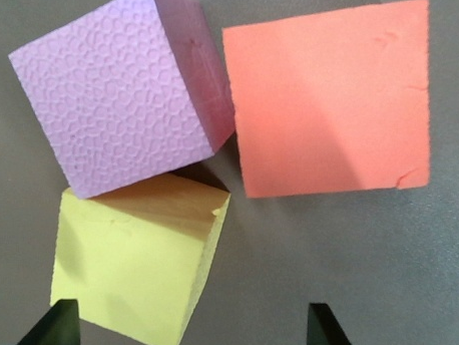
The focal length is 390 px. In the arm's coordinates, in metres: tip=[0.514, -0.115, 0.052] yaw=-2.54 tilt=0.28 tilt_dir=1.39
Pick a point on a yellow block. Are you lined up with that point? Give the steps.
Yellow block: at (136, 266)
Spot straight below the gripper: (213, 275)
Gap right in the image: about -0.024 m
Gap up in the image: about 0.025 m
Image right, in the arm's axes = (cos(yaw), sin(yaw)) = (cos(-2.54), sin(-2.54)) = (-0.824, -0.566)
Image up, in the arm's axes = (-sin(yaw), cos(yaw)) = (0.566, -0.824)
Move = gap right * image right + gap up * image up = -0.024 * (-0.824, -0.566) + 0.025 * (0.566, -0.824) = (0.034, -0.007) m
Goal = tip + move = (0.514, -0.115) + (0.034, -0.007) = (0.548, -0.122) m
Distance to move = sqrt(0.034^2 + (-0.007)^2) = 0.035 m
Lined up (within 0.02 m)? 0.035 >= 0.02, so no
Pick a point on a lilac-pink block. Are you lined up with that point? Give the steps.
Lilac-pink block: at (120, 90)
Spot straight below the gripper: (213, 275)
Gap right in the image: about -0.022 m
Gap up in the image: about 0.097 m
Image right, in the arm's axes = (cos(yaw), sin(yaw)) = (cos(-2.54), sin(-2.54)) = (-0.824, -0.566)
Image up, in the arm's axes = (-sin(yaw), cos(yaw)) = (0.566, -0.824)
Move = gap right * image right + gap up * image up = -0.022 * (-0.824, -0.566) + 0.097 * (0.566, -0.824) = (0.073, -0.067) m
Goal = tip + move = (0.514, -0.115) + (0.073, -0.067) = (0.587, -0.182) m
Distance to move = sqrt(0.073^2 + (-0.067)^2) = 0.099 m
Lined up (within 0.02 m)? 0.099 >= 0.02, so no
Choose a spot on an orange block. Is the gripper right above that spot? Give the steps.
Orange block: at (328, 96)
Spot straight below the gripper: (213, 275)
Gap right in the image: about 0.049 m
Gap up in the image: about 0.094 m
Image right, in the arm's axes = (cos(yaw), sin(yaw)) = (cos(-2.54), sin(-2.54)) = (-0.824, -0.566)
Image up, in the arm's axes = (-sin(yaw), cos(yaw)) = (0.566, -0.824)
Move = gap right * image right + gap up * image up = 0.049 * (-0.824, -0.566) + 0.094 * (0.566, -0.824) = (0.013, -0.105) m
Goal = tip + move = (0.514, -0.115) + (0.013, -0.105) = (0.527, -0.220) m
Distance to move = sqrt(0.013^2 + (-0.105)^2) = 0.106 m
Lined up (within 0.02 m)? 0.106 >= 0.02, so no
